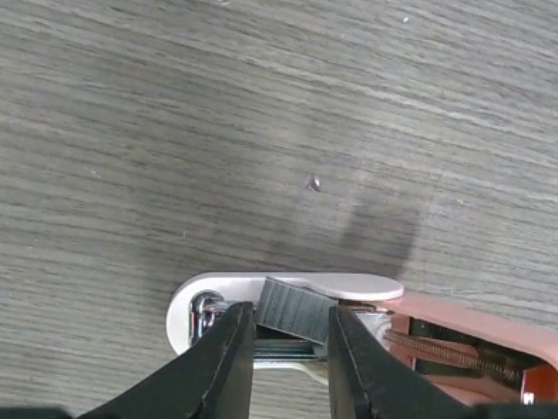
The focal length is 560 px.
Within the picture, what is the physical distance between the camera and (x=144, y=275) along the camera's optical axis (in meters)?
0.162

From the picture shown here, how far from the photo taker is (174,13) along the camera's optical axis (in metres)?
0.146

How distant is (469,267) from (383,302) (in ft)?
0.122

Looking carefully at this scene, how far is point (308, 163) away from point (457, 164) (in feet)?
0.147

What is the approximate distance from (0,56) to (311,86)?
0.258 feet

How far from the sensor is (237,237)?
163 mm

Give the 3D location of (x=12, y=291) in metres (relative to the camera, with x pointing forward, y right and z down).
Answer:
(0.159, -0.076, 0.023)

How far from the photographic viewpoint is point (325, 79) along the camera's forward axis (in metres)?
0.154

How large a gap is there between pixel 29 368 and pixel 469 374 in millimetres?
126

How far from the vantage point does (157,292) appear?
16.4 centimetres

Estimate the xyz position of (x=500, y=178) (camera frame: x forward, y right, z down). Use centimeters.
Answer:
(16.8, 6.7, -0.9)

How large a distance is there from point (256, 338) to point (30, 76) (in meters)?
0.091

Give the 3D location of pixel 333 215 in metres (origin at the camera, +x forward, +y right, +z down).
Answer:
(0.164, 0.016, 0.002)

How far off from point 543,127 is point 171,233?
4.46 inches

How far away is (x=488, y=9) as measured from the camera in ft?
0.506

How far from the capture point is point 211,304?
0.523ft

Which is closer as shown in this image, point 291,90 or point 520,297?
point 291,90

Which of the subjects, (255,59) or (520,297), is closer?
(255,59)

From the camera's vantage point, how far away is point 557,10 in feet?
0.513

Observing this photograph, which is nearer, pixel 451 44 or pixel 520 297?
pixel 451 44

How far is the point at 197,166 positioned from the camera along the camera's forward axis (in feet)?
0.512
